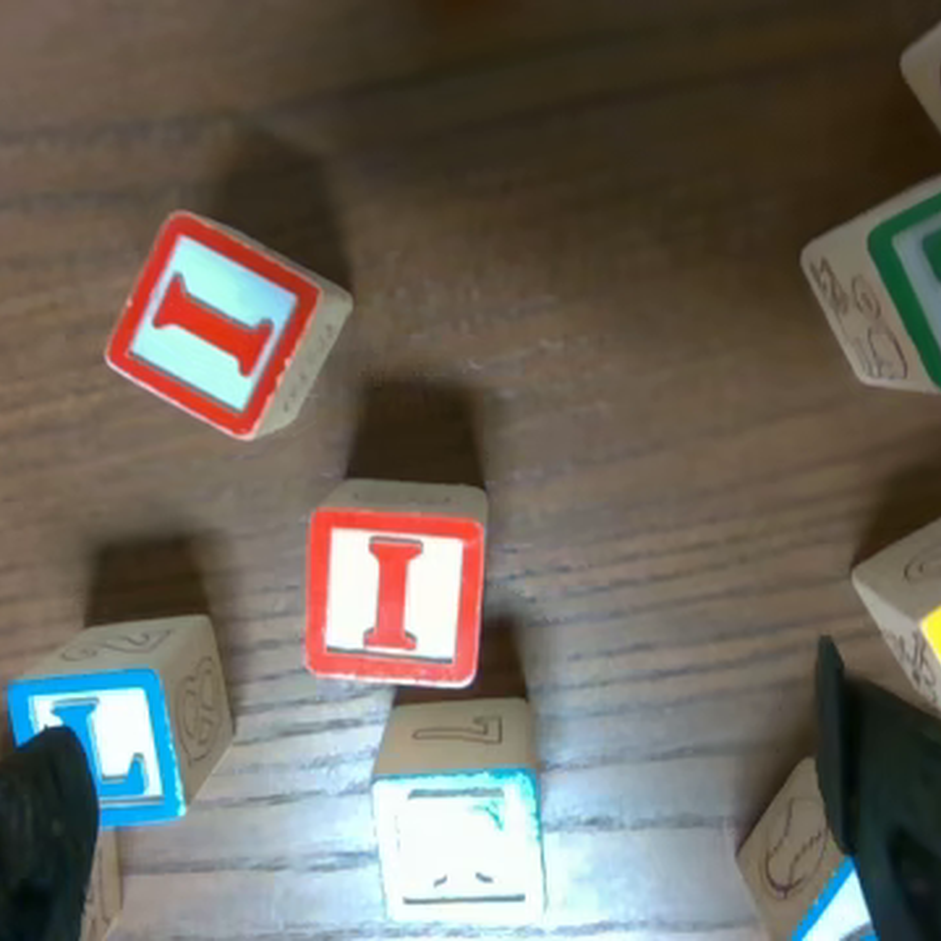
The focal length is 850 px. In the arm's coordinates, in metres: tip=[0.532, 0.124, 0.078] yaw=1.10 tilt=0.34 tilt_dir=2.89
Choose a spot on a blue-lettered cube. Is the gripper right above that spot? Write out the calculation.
Blue-lettered cube: at (456, 793)
Spot straight below the gripper: (458, 641)
Offset right in the image ≈ 0.000 m
Offset up in the image ≈ -0.028 m
Image right, in the arm's axes = (cos(yaw), sin(yaw)) = (cos(1.10), sin(1.10)) = (0.454, 0.891)
Image up, in the arm's axes = (-sin(yaw), cos(yaw)) = (-0.891, 0.454)
Move = offset right · image right + offset up · image up = 0.000 · (0.454, 0.891) + (-0.028) · (-0.891, 0.454) = (0.025, -0.013) m
New position = tip + move = (0.532, 0.124) + (0.025, -0.013) = (0.557, 0.111) m
Distance to move = √(0.025² + (-0.013)²) = 0.028 m
Lined up (within 0.02 m)? 0.028 ≥ 0.02, so no
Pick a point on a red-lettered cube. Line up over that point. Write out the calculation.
Red-lettered cube: at (398, 534)
Spot straight below the gripper: (458, 641)
Offset right in the image ≈ -0.011 m
Offset up in the image ≈ 0.019 m
Image right, in the arm's axes = (cos(yaw), sin(yaw)) = (cos(1.10), sin(1.10)) = (0.454, 0.891)
Image up, in the arm's axes = (-sin(yaw), cos(yaw)) = (-0.891, 0.454)
Move = offset right · image right + offset up · image up = -0.011 · (0.454, 0.891) + 0.019 · (-0.891, 0.454) = (-0.022, -0.001) m
New position = tip + move = (0.532, 0.124) + (-0.022, -0.001) = (0.510, 0.123) m
Distance to move = √((-0.022)² + (-0.001)²) = 0.022 m
Lined up already (within 0.02 m)? 0.022 ≥ 0.02, so no
